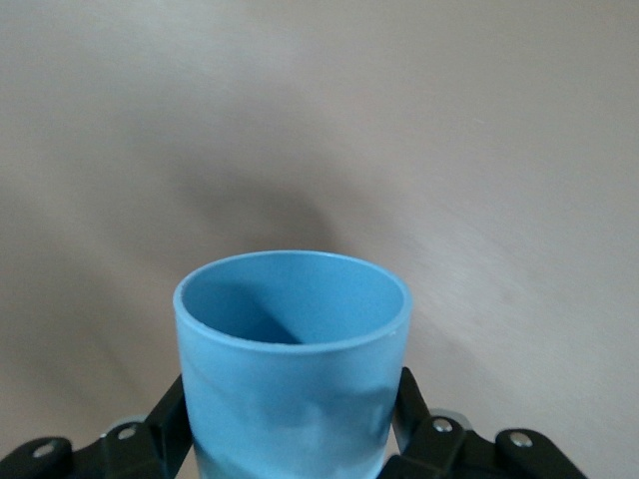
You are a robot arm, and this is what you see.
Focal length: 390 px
Operator: Along the viewing direction, how far away is pixel (61, 243)?
A) 27 cm
B) 54 cm
C) 13 cm
Robot: A)
Operator: I need to know which is nearer the camera, pixel (519, 116) or pixel (374, 335).
A) pixel (374, 335)
B) pixel (519, 116)
Robot: A)
Operator: So how far away from us is pixel (183, 397) in this picture?
A) 7 cm
B) 13 cm
C) 4 cm
D) 25 cm
Robot: B)
Operator: Along the viewing direction, how far away is pixel (462, 221)?
A) 12 cm
B) 6 cm
C) 3 cm
D) 24 cm
Robot: D)
Operator: depth from camera for pixel (395, 258)
A) 99 cm
B) 12 cm
C) 24 cm
D) 49 cm
Robot: C)
Operator: What's the length of the vector from pixel (183, 397) to pixel (519, 116)?
A) 39 cm
B) 23 cm
Robot: B)
